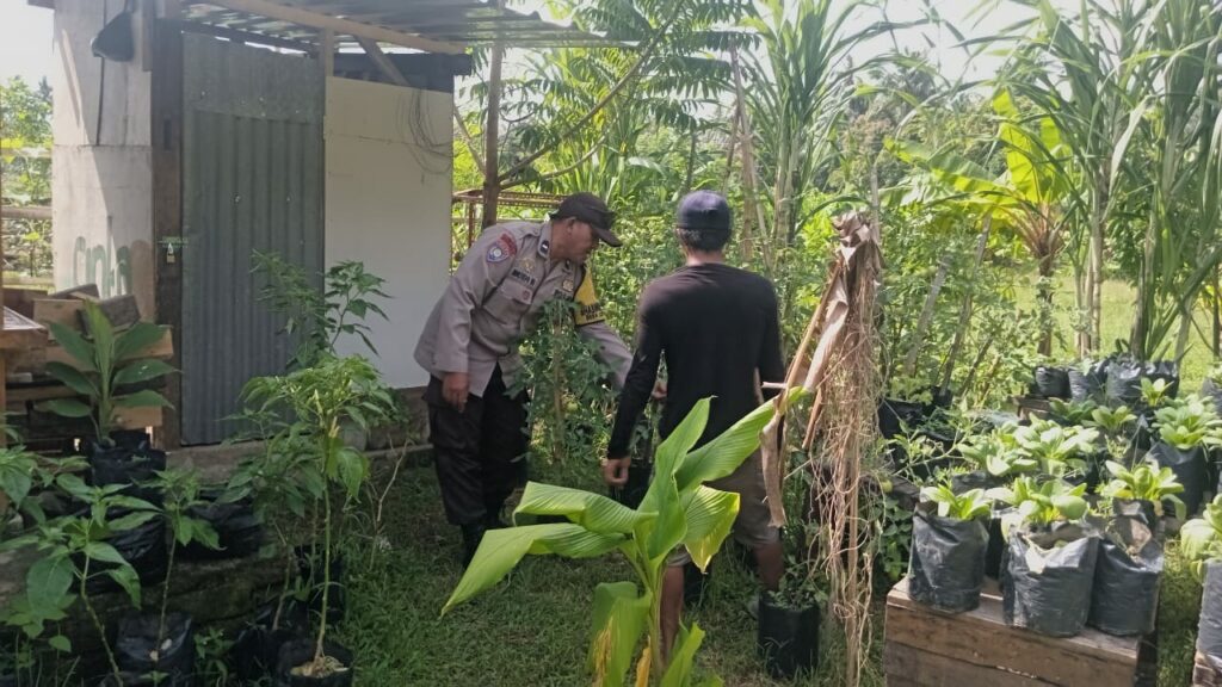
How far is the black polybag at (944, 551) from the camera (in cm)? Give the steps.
Edges: (948, 517), (948, 612)
Physical size ≈ 32.1 cm
Apparent size = 612 - 517 = 95 px
Focal length ≈ 1010 px
Distance from the camera = focal length · physical size / apparent size = 1010 · 32.1 / 95 = 341.3 cm
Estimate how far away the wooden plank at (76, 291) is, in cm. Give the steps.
Edges: (46, 296), (99, 295)
Physical size ≈ 26.4 cm
Apparent size = √((99 - 46)² + (296 - 295)²) = 53 px
Distance from the camera = focal length · physical size / apparent size = 1010 · 26.4 / 53 = 503.1 cm
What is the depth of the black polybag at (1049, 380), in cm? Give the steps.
Edges: (1033, 382), (1069, 382)
Physical size ≈ 22.2 cm
Apparent size = 1069 - 1033 = 36 px
Distance from the camera = focal length · physical size / apparent size = 1010 · 22.2 / 36 = 622.8 cm
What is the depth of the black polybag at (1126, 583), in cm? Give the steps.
Edges: (1136, 516), (1119, 636)
Physical size ≈ 39.3 cm
Apparent size = √((1136 - 1119)² + (636 - 516)²) = 121 px
Distance from the camera = focal length · physical size / apparent size = 1010 · 39.3 / 121 = 328.0 cm
